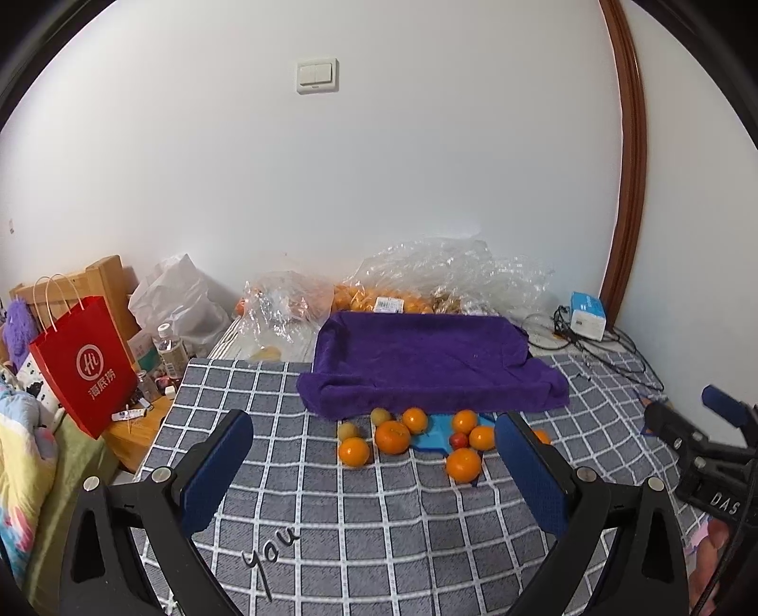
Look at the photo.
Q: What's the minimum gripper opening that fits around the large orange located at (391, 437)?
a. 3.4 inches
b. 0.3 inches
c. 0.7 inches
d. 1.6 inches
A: d
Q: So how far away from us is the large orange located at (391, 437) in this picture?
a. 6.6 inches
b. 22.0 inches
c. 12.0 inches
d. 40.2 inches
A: c
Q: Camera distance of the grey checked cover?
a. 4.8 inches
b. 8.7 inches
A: b
